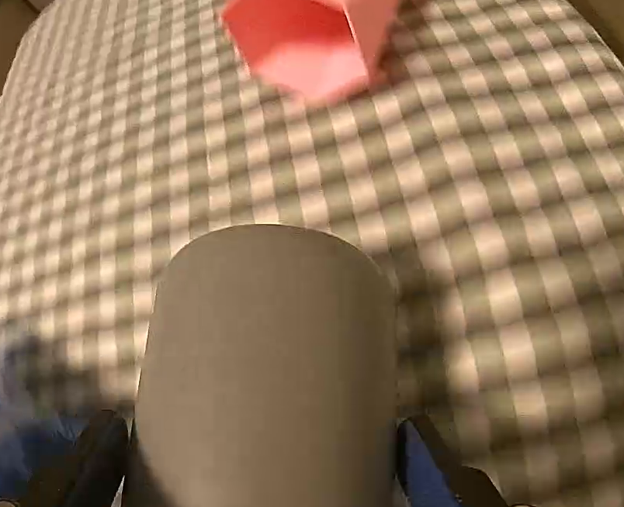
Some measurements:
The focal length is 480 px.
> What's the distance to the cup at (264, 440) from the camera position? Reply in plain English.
About 8.9 centimeters from the camera.
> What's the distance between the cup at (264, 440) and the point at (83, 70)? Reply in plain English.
Roughly 31.3 centimeters.
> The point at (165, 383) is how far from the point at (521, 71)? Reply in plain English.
The distance is about 18.9 centimeters.
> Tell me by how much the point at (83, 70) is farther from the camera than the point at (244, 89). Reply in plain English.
The gap is 6.7 centimeters.
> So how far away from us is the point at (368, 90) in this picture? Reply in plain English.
The depth is 20.6 centimeters.
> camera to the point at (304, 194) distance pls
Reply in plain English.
Roughly 19.5 centimeters from the viewpoint.
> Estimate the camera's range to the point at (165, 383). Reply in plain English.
Close to 10.0 centimeters.
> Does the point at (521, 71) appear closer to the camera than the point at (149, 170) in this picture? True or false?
true
